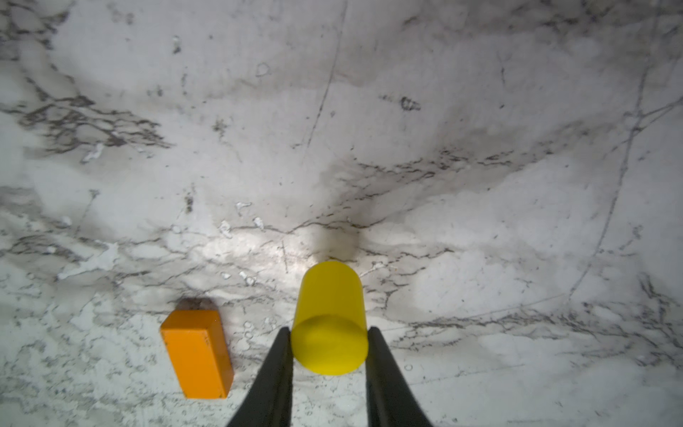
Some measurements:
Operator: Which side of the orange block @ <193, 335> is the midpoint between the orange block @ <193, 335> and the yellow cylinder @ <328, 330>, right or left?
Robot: right
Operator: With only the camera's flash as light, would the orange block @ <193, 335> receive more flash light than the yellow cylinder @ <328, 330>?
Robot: no
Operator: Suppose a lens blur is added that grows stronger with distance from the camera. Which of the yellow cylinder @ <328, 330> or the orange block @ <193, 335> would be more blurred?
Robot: the orange block
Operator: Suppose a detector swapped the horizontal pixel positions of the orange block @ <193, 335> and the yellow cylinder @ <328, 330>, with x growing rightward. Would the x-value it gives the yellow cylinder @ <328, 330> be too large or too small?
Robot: too small
